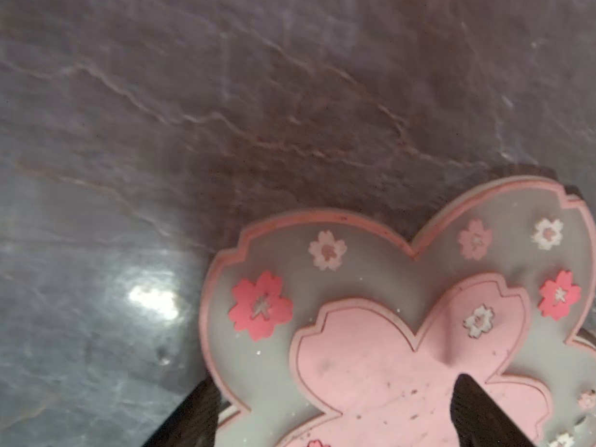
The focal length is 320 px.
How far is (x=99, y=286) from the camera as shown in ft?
0.296

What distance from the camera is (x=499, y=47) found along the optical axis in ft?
0.243

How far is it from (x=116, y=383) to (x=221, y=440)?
0.034 m

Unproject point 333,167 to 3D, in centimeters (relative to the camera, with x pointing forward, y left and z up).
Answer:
(8.2, -0.9, 1.3)

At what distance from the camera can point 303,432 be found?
4.16 inches

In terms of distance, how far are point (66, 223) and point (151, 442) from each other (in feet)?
0.166

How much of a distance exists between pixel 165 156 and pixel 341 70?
0.045 metres

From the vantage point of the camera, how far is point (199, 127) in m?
0.078

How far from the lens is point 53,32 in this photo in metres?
0.072

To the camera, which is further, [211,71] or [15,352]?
[15,352]

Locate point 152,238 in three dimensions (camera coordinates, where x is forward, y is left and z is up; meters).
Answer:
(0.087, 0.035, -0.003)

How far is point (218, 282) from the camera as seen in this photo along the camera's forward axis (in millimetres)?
90

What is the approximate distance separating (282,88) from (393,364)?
0.264 feet

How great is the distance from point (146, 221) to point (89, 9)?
0.142 ft

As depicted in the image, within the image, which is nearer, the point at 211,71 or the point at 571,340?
the point at 211,71

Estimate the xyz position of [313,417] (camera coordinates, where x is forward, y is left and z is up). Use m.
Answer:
(0.104, -0.005, -0.056)

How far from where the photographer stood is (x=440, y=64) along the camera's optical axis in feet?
0.246

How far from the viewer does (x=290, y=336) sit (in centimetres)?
9.5

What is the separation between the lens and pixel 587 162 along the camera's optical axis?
84mm

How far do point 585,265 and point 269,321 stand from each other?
0.098 meters
